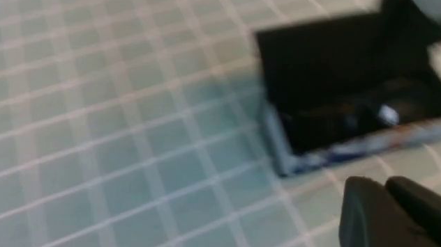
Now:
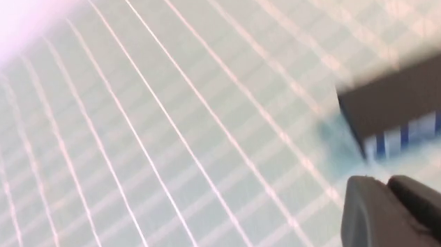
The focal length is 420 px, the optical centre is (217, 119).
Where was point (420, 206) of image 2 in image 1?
on the gripper
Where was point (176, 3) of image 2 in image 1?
out of view
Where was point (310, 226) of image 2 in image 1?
[170, 209]
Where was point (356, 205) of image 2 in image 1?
on the gripper
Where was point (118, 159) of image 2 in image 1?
out of view
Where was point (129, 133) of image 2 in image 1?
out of view
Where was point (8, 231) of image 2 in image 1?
out of view
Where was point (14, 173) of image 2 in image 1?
out of view
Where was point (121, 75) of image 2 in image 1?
out of view
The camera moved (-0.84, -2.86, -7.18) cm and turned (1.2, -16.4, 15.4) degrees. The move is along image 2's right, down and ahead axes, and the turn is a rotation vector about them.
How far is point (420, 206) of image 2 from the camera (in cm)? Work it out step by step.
Same point in image 1: it moves with the camera, so can't triangulate
Depth by eye ≈ 9.1 cm
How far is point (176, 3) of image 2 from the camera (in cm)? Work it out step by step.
Same point in image 1: out of view, so can't triangulate
Depth by eye ≈ 67.9 cm
